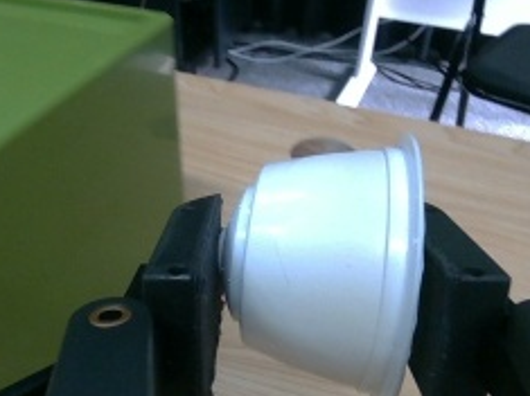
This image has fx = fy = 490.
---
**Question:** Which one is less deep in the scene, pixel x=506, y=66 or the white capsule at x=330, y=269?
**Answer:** The white capsule at x=330, y=269

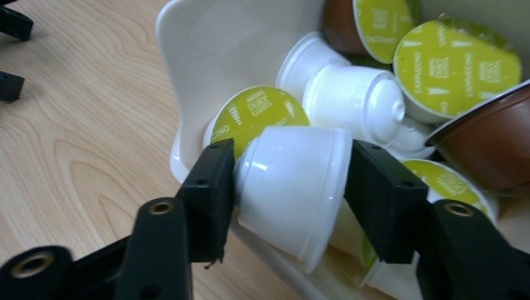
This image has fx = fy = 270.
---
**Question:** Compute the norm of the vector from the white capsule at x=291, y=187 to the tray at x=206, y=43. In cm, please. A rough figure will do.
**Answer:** 7 cm

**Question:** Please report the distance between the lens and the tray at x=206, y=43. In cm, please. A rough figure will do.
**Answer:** 11 cm

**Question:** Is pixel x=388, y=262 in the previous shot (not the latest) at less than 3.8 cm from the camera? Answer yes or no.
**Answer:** No

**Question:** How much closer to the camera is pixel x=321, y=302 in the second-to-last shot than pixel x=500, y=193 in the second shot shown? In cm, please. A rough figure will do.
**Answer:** 2 cm

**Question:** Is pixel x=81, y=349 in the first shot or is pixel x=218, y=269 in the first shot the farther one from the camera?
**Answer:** Pixel x=218, y=269 in the first shot

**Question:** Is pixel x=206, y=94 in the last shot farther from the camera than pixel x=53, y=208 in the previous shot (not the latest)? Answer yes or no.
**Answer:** No

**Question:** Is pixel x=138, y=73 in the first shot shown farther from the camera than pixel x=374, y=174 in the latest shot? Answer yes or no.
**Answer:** Yes

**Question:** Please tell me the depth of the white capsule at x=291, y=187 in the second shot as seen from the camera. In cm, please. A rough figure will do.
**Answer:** 8 cm

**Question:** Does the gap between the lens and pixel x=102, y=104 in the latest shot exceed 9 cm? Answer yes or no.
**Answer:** Yes

